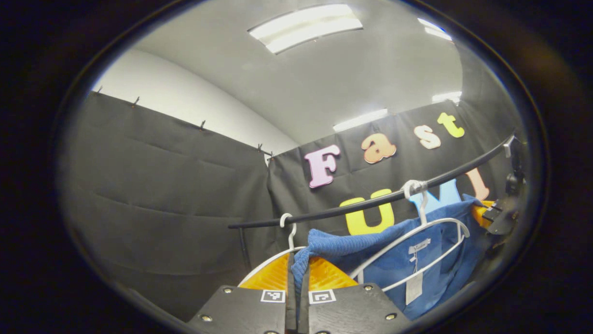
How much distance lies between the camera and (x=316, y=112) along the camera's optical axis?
2.665 meters

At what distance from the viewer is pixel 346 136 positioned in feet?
4.029

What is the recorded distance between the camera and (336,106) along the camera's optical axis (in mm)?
2485

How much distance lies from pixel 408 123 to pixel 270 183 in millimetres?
1308

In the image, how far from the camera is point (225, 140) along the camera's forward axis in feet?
3.994

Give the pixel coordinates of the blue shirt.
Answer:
(400, 259)

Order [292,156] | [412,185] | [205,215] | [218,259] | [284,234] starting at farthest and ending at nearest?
[292,156] → [284,234] → [205,215] → [218,259] → [412,185]

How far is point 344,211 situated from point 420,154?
3.192 feet

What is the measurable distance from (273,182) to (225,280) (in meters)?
0.945

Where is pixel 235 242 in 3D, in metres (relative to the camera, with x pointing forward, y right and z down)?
(0.791, -0.373, 0.526)

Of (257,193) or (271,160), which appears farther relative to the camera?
(271,160)

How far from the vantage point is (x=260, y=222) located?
14.90 inches

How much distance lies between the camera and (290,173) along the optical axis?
4.247ft

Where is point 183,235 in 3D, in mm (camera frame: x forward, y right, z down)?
(573, -595, 400)

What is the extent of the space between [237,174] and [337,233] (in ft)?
2.833

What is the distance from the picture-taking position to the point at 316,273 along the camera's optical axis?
0.293 feet

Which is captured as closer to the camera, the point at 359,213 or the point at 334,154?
the point at 359,213

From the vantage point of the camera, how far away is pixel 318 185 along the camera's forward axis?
1.108 metres
